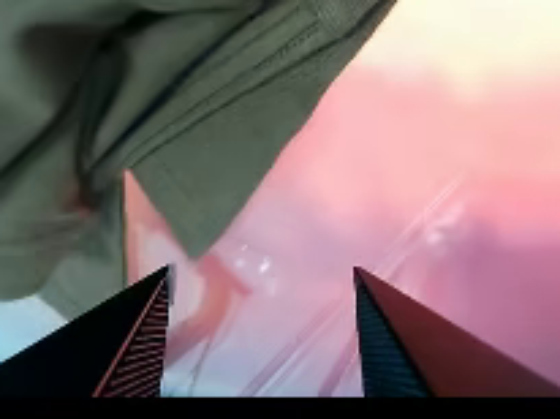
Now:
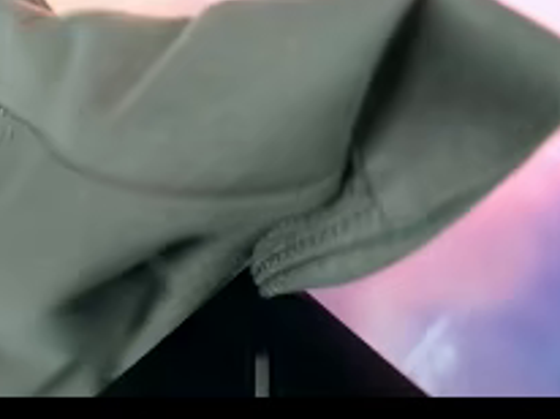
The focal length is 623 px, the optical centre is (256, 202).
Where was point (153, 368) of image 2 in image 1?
on the gripper
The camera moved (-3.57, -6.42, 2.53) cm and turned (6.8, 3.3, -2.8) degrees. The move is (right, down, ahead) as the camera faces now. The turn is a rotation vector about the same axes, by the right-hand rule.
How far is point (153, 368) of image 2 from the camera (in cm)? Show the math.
Same point in image 1: it moves with the camera, so can't triangulate
Depth ~ 13.1 cm
